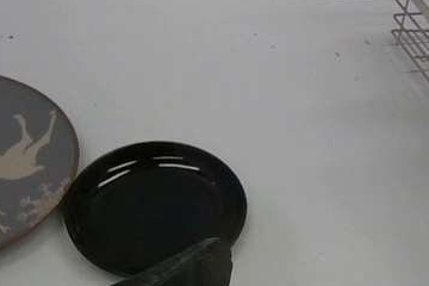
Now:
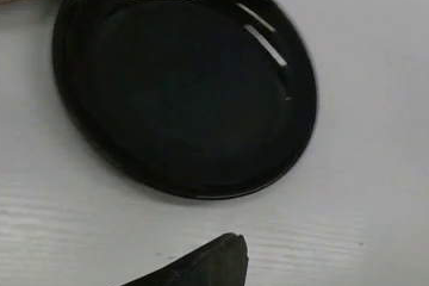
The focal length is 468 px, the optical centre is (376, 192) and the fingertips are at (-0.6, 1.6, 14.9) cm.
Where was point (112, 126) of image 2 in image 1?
[121, 260]
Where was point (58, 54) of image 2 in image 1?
[75, 238]
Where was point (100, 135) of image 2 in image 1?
[117, 266]
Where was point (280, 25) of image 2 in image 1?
[186, 152]
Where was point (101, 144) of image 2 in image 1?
[121, 271]
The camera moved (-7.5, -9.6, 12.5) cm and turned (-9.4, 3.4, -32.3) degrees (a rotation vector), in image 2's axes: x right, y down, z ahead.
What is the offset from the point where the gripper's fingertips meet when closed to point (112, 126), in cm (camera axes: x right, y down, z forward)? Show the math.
Match in image 1: (121, 260)
Lens distortion: small
With the camera's turn undone = (121, 260) rotated by (9.4, -3.4, 32.3) degrees = (106, 26)
Shift in y = 26 - 126 = -100 px
Pixels from centre = 26 - 192 = -166 px
Depth = (focal length · move down - pixels from centre · move ahead) / shift = (468 · (-9.6) - (-166) · 12.5) / (-100) = (-4492.8 - (-2075)) / (-100) = -2417.8 / (-100) = 24.2 cm
Right of the camera ≈ -13.9 cm
Down from the camera ≈ -3.4 cm
Offset = (right, down, depth) - fingertips = (-13.9, -3.4, 24.2) - (-0.6, 1.6, 14.9) = (-13.3, -5.0, 9.3) cm
Would closing now pinch that exact spot? no
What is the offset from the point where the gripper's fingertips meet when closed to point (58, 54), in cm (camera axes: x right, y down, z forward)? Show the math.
Match in image 1: (75, 238)
Lens distortion: small
With the camera's turn undone = (75, 238) rotated by (9.4, -3.4, 32.3) degrees = (72, -22)
Shift in y = -22 - 54 = -76 px
Pixels from centre = -22 - 192 = -214 px
Depth = (focal length · move down - pixels from centre · move ahead) / shift = (468 · (-9.6) - (-214) · 12.5) / (-76) = (-4492.8 - (-2675)) / (-76) = -1817.8 / (-76) = 23.9 cm
Right of the camera ≈ -16.5 cm
Down from the camera ≈ -7.2 cm
Offset = (right, down, depth) - fingertips = (-16.5, -7.2, 23.9) - (-0.6, 1.6, 14.9) = (-15.9, -8.8, 9.0) cm
Would closing now pinch that exact spot? no
